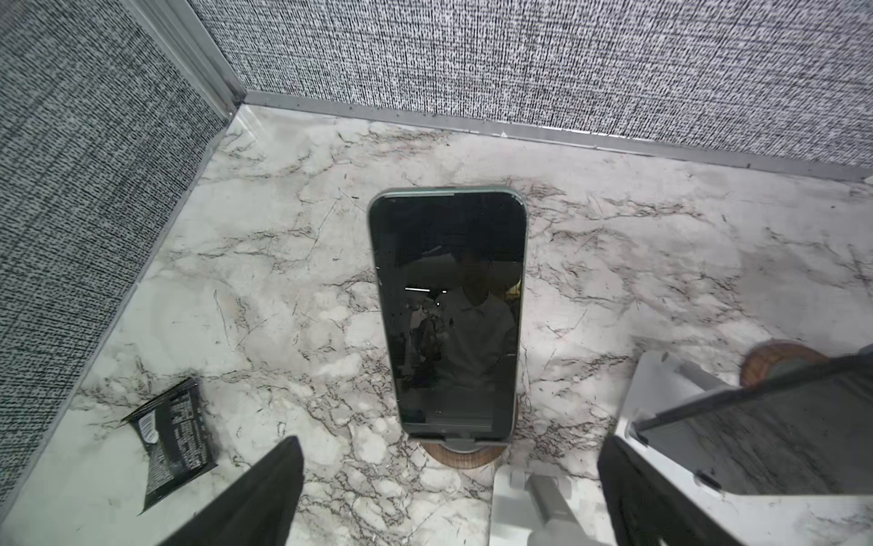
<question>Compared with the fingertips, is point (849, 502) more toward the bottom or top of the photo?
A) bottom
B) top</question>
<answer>A) bottom</answer>
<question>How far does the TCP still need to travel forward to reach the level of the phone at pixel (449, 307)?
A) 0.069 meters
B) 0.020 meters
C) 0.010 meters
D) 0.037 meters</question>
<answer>A) 0.069 meters</answer>
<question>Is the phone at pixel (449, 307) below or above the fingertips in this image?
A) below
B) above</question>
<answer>B) above</answer>
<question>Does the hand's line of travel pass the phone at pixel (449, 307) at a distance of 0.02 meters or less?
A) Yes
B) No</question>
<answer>A) Yes</answer>
